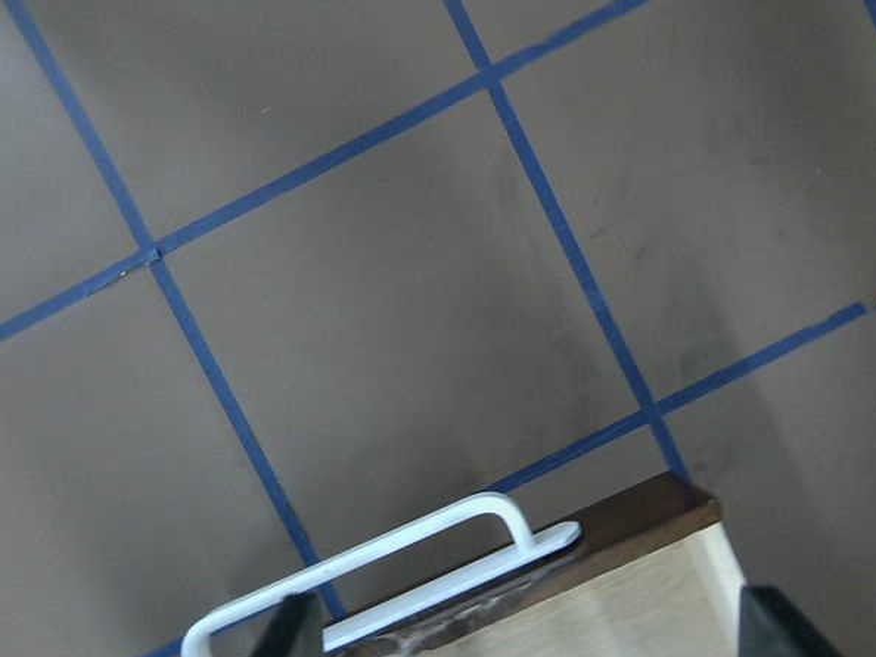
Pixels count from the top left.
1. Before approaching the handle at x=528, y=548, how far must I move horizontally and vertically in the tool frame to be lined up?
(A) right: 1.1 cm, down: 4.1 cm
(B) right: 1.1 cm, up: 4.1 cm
A
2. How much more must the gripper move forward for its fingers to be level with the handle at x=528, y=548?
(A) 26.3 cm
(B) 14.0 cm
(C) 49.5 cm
B
